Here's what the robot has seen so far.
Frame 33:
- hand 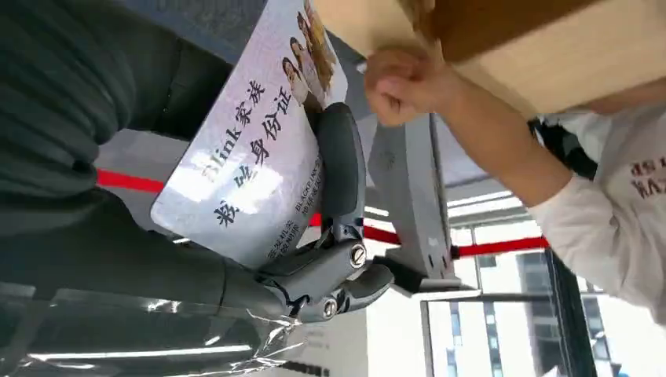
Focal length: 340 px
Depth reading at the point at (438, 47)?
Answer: 21cm
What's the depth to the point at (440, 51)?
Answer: 21cm
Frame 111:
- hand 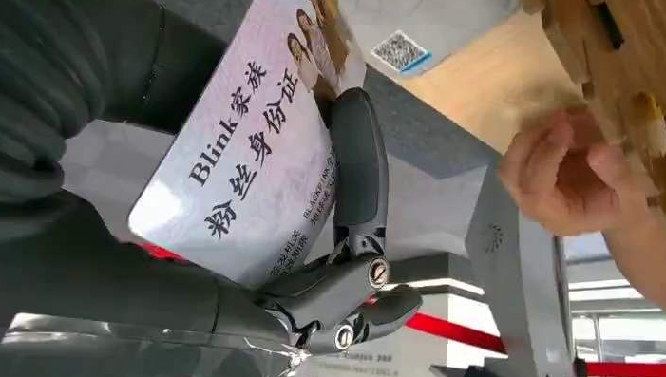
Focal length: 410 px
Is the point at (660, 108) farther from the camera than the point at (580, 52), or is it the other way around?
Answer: the point at (660, 108)
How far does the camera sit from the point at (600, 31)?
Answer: 14cm
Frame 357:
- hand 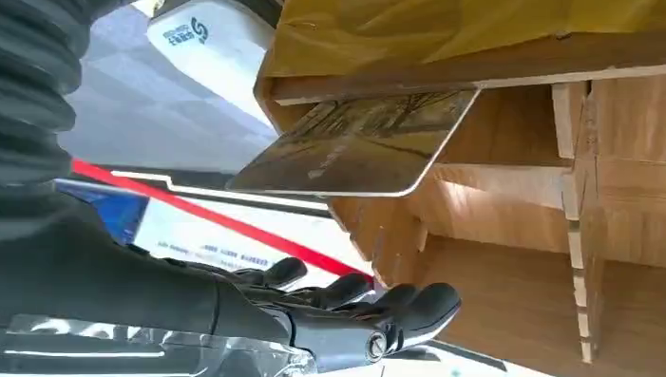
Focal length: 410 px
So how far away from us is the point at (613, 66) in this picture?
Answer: 8cm
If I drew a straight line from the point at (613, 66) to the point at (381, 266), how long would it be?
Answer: 16cm
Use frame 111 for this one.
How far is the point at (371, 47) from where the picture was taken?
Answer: 21cm
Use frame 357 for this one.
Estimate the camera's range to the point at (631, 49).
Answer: 8cm
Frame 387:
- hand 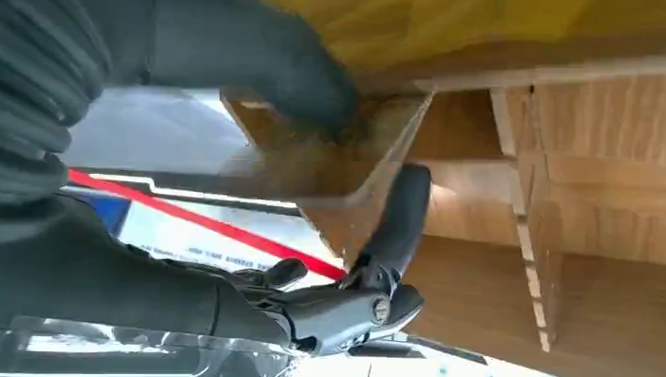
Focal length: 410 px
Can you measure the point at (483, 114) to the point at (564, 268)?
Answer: 13cm
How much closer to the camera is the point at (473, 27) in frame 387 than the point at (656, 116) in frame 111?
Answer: 4cm
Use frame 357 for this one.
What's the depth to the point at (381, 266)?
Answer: 22cm
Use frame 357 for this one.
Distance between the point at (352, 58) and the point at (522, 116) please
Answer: 6cm
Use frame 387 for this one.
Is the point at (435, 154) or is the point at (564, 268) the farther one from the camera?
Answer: the point at (564, 268)
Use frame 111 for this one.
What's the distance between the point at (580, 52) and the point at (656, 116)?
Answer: 7cm
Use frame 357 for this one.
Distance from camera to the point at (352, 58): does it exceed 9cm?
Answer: yes
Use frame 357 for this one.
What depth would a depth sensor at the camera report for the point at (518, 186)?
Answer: 16cm
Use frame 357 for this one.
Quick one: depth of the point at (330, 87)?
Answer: 14cm
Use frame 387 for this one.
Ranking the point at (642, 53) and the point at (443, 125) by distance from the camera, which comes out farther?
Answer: the point at (443, 125)
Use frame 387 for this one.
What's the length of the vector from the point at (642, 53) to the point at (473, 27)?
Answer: 4cm
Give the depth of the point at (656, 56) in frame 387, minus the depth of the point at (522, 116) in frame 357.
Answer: -5cm
